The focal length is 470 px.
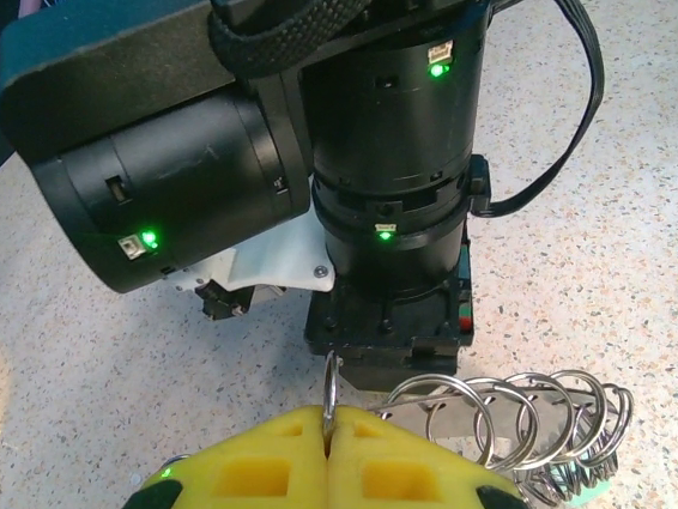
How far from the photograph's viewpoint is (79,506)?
27.8cm

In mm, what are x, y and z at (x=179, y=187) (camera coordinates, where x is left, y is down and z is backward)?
(37, -15, -105)

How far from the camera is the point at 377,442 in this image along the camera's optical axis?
0.075 m

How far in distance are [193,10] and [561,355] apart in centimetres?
24.8

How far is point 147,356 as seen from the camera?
13.09 inches

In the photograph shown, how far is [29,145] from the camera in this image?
9.3 cm

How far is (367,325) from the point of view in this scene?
0.183 metres

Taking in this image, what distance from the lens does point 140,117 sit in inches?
3.95

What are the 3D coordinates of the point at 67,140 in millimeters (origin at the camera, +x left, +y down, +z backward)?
(57, -24, -96)

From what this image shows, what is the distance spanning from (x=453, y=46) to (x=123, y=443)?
0.302 meters

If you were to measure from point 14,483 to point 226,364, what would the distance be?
16.2 centimetres

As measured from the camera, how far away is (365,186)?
5.68 inches

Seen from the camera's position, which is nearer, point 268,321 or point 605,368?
point 605,368

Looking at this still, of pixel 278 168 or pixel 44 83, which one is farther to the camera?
pixel 278 168

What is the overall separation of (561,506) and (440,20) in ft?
0.714

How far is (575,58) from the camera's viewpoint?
399mm

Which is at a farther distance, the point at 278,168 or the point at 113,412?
the point at 113,412

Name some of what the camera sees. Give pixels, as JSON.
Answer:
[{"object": "keyring", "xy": [502, 413]}]
